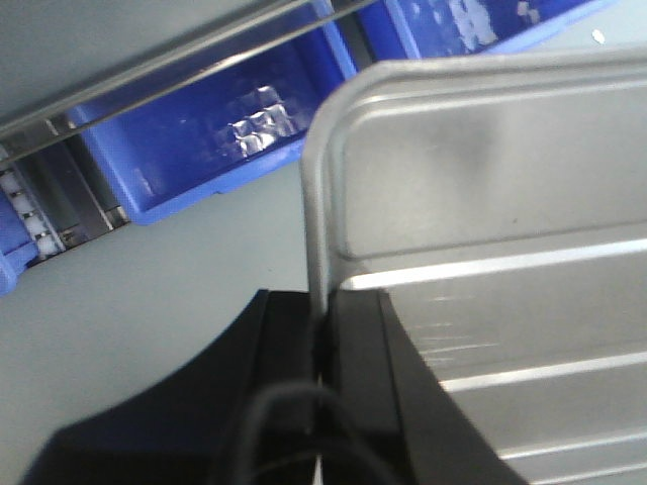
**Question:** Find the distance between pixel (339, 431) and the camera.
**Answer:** About 74 mm from the camera.

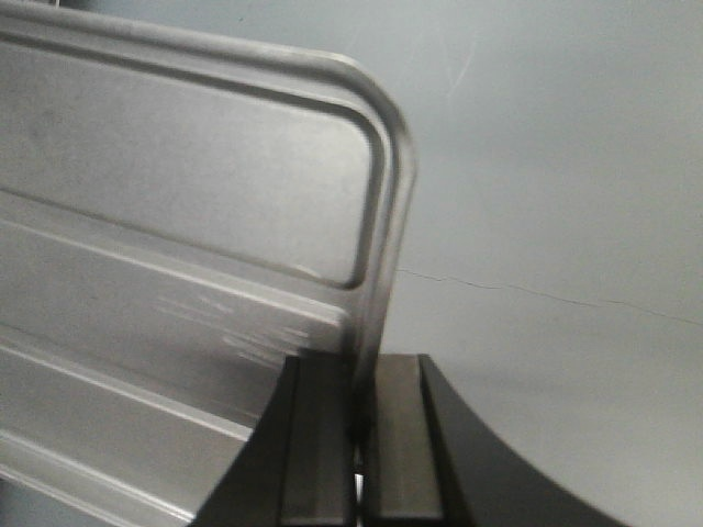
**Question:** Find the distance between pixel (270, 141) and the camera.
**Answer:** About 110 mm from the camera.

